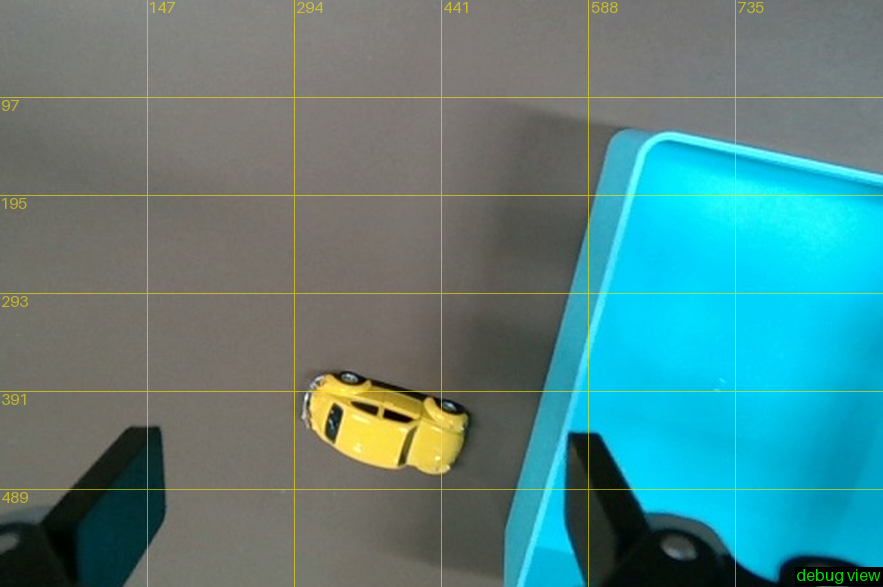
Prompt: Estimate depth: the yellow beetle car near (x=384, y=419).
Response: Seen from the camera, the yellow beetle car near (x=384, y=419) lies at a depth of 0.437 m.

